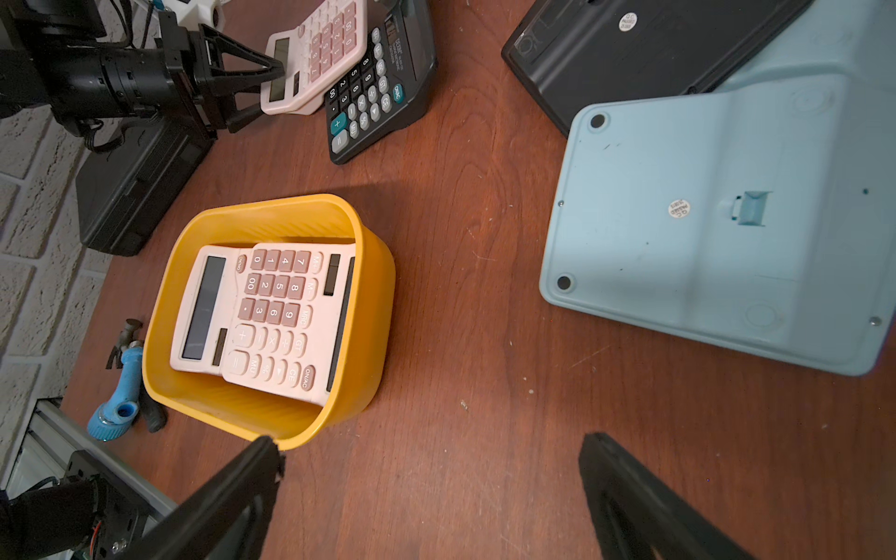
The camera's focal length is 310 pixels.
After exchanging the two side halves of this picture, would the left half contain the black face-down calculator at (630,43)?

yes

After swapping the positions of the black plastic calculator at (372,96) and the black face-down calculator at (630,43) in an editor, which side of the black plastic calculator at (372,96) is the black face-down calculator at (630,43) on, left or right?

left

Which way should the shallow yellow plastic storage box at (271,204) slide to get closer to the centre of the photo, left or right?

right

